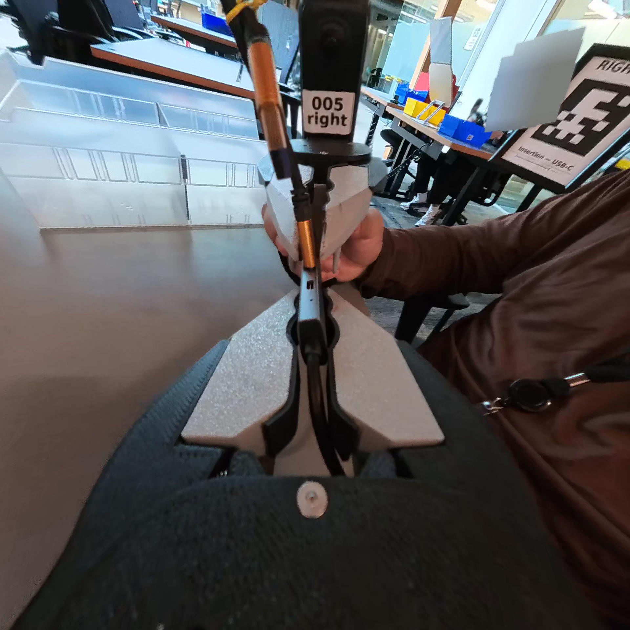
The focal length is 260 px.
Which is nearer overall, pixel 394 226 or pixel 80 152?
pixel 80 152

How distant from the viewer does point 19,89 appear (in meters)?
0.29

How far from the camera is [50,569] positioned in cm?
11.5

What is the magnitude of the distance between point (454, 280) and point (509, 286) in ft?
0.22

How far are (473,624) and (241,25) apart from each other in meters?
0.14

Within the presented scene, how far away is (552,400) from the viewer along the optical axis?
0.25m

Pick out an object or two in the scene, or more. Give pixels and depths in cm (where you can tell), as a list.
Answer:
- slim grey hub (309, 305): 9.7 cm
- grey table (102, 306): 21.3 cm
- clear plastic organiser (119, 170)
- orange usb-c plug (306, 245): 11.7 cm

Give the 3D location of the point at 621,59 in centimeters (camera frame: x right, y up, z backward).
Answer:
(72.2, 60.3, -62.3)

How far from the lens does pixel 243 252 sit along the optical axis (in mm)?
309

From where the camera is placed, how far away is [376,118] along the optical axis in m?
3.08

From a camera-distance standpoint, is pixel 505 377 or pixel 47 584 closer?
pixel 47 584

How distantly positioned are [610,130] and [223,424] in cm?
101.9

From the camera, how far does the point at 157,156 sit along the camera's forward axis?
25.0 centimetres

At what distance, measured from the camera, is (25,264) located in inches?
8.80

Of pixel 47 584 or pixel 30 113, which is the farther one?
pixel 30 113

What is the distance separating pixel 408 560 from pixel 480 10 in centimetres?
654.0

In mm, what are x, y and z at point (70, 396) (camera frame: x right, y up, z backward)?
(-150, -50, -163)

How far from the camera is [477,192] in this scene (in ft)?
7.72
